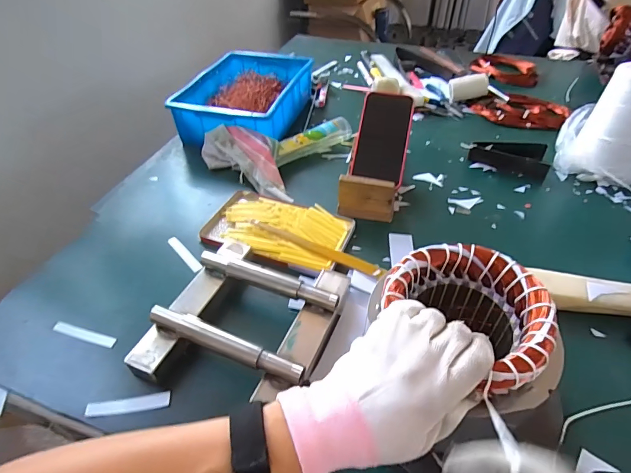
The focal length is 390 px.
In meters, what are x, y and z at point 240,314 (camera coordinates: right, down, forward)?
(-0.095, 0.099, 0.503)

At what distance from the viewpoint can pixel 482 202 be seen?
61.4cm

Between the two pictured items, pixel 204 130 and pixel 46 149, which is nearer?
pixel 204 130

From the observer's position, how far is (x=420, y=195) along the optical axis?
0.631m

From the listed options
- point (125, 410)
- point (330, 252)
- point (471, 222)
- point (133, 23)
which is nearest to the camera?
point (125, 410)

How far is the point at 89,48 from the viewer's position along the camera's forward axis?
3.515ft

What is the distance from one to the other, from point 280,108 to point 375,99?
19.9 centimetres

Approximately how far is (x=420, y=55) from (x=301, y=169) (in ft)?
1.670

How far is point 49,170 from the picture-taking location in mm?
1007

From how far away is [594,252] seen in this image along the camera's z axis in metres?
0.600

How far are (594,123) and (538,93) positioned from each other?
2.238 ft

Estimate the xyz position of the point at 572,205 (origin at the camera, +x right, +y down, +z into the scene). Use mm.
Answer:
(402, -49, 616)

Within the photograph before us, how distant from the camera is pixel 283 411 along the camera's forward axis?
264 mm

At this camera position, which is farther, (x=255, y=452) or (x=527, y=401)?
(x=527, y=401)

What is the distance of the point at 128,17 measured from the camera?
1.172 m

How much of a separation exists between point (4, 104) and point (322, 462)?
1.069 meters

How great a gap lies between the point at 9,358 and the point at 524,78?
110.6cm

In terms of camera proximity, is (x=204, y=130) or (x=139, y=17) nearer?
(x=204, y=130)

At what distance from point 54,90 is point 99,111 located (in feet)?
0.403

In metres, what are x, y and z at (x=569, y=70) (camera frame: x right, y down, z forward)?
(0.742, -0.487, 1.153)

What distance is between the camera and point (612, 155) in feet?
2.039

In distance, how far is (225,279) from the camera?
1.581 ft

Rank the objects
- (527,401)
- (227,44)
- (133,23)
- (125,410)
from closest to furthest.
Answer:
(527,401), (125,410), (133,23), (227,44)
